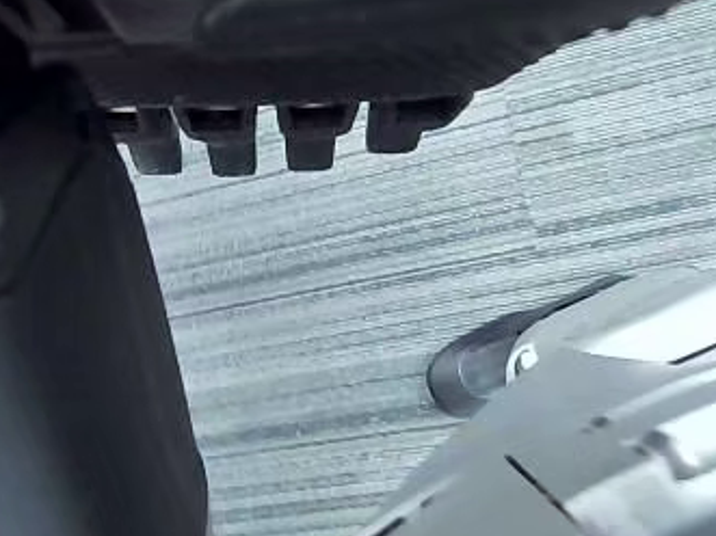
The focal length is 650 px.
Operator: Which is nearer to us in this shot, pixel [585, 521] or pixel [111, 526]?
Robot: pixel [111, 526]
Operator: Which is nearer to us in this shot, pixel [600, 197] or pixel [117, 245]?
Robot: pixel [117, 245]
Operator: Which is nearer to us in this shot, pixel [448, 171] or pixel [3, 383]?
Robot: pixel [3, 383]
Operator: Looking at this photo, what's the depth of pixel [234, 327] (mm)? Number only.
Robot: 602
Operator: Estimate the distance that separates pixel [234, 327] and pixel [585, 521]. Measure in mm. Number only.
Robot: 539
Operator: what's the real distance pixel [117, 245] to pixel [448, 171]
Measure in mm. Number only.
Robot: 539
Operator: Can you estimate how far pixel [111, 526] is from pixel [3, 383] (mm)? Number only.
Robot: 20
